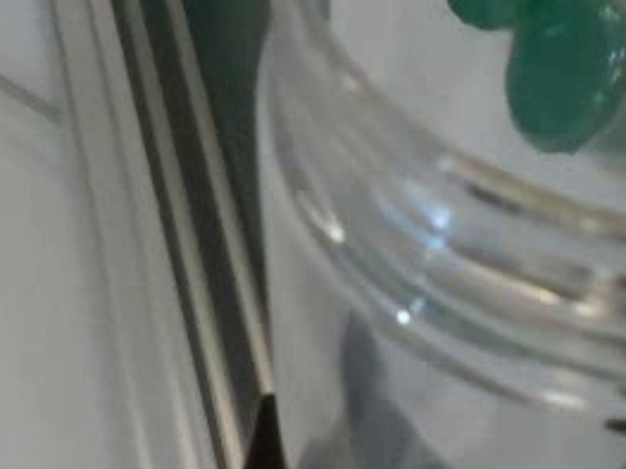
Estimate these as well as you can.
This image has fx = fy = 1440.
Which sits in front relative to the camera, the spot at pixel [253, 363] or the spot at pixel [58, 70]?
spot at pixel [253, 363]
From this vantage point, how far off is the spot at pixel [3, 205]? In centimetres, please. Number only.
70.8
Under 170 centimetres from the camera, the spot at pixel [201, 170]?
Yes.
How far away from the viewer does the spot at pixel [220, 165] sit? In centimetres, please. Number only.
69.1
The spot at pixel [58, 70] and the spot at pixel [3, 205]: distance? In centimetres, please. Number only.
8.7
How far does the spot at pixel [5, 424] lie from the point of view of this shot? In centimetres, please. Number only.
63.5
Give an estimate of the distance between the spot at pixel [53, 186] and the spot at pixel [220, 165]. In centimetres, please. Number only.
10.0
